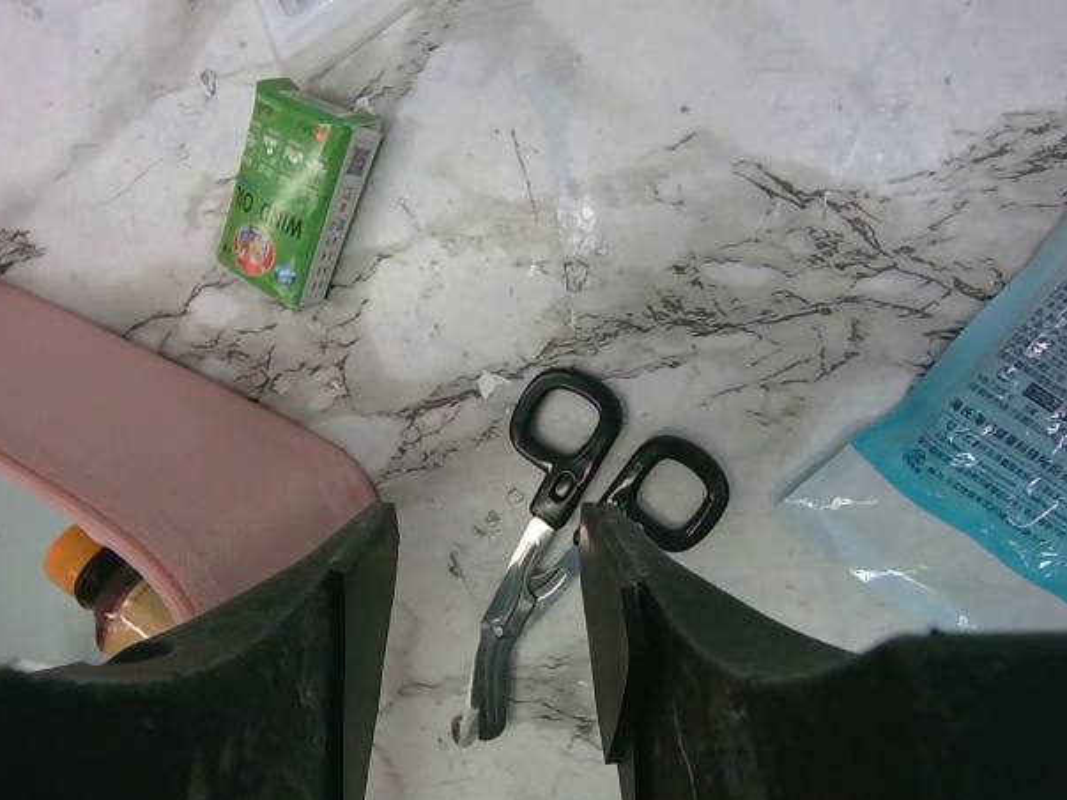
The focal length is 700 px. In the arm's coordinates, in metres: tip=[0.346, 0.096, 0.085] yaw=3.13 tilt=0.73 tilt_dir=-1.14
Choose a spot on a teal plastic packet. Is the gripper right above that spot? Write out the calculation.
Teal plastic packet: pixel (951, 505)
Going straight down, the gripper lands at: (575, 439)
Error right in the image ≈ 0.098 m
Error up in the image ≈ -0.005 m
Image right, in the arm's axes = (cos(yaw), sin(yaw)) = (cos(3.13), sin(3.13)) = (-1.000, 0.012)
Image up, in the arm's axes = (-sin(yaw), cos(yaw)) = (-0.012, -1.000)
Move = error right · image right + error up · image up = 0.098 · (-1.000, 0.012) + (-0.005) · (-0.012, -1.000) = (-0.098, 0.006) m
New position = tip + move = (0.346, 0.096) + (-0.098, 0.006) = (0.248, 0.102) m
Distance to move = √((-0.098)² + 0.006²) = 0.098 m
Lined up (within 0.02 m)? 0.098 ≥ 0.02, so no
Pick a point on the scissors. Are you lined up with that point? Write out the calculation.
Scissors: pixel (526, 592)
Going straight down, the gripper lands at: (575, 439)
Error right in the image ≈ -0.016 m
Error up in the image ≈ -0.053 m
Image right, in the arm's axes = (cos(yaw), sin(yaw)) = (cos(3.13), sin(3.13)) = (-1.000, 0.012)
Image up, in the arm's axes = (-sin(yaw), cos(yaw)) = (-0.012, -1.000)
Move = error right · image right + error up · image up = -0.016 · (-1.000, 0.012) + (-0.053) · (-0.012, -1.000) = (0.017, 0.053) m
New position = tip + move = (0.346, 0.096) + (0.017, 0.053) = (0.363, 0.149) m
Distance to move = √(0.017² + 0.053²) = 0.056 m
Lined up (within 0.02 m)? 0.056 ≥ 0.02, so no
